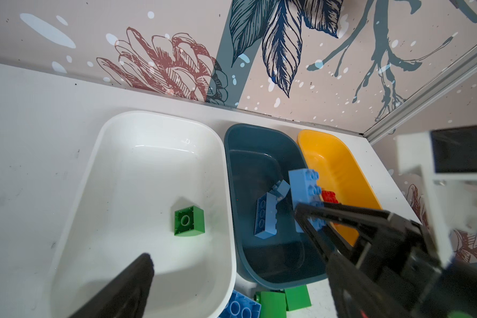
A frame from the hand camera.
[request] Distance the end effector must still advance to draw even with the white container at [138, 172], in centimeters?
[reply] The white container at [138, 172]: 17.9 cm.
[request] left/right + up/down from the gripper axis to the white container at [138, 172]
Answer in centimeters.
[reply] You'd move 15.2 cm to the left and 5.7 cm down.
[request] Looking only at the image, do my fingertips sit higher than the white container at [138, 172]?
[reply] No.
